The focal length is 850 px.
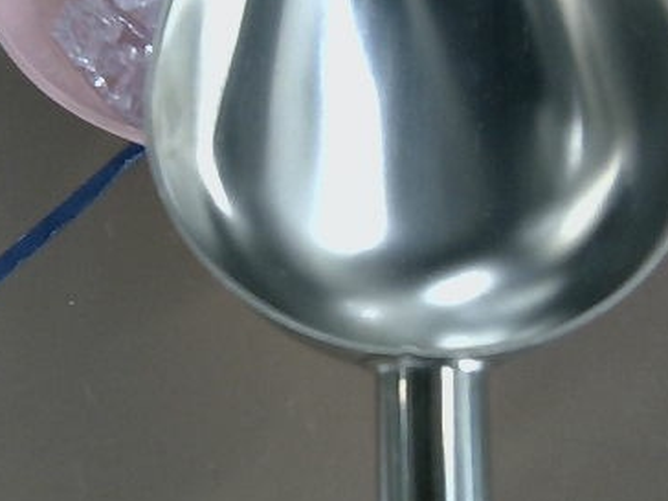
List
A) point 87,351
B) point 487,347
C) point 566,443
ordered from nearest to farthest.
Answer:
point 487,347
point 566,443
point 87,351

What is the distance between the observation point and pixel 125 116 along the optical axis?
0.306 meters

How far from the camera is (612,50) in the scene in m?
0.141

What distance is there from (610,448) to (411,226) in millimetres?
215

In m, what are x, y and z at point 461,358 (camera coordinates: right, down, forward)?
(0.017, 0.015, 0.115)

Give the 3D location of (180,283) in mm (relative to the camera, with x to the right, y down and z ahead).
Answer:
(-65, 14, 363)

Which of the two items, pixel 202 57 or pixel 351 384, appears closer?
pixel 202 57

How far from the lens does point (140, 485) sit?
34.4 centimetres

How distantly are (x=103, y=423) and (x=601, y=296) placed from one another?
0.267 m

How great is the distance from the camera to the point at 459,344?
135 mm

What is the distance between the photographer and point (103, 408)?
0.355 meters

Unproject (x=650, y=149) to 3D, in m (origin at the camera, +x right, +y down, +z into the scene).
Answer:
(0.052, -0.017, 0.139)

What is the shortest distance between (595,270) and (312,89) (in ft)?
0.182

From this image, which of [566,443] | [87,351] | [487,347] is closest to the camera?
[487,347]

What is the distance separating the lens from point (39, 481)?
0.352 metres

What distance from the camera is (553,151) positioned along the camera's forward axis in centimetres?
13.8

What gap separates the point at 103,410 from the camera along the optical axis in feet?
1.165

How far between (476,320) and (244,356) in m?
0.225

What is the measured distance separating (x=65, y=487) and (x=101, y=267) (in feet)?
0.306

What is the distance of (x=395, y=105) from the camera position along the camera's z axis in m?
0.142

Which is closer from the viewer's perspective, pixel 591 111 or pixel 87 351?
pixel 591 111

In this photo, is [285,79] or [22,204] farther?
[22,204]
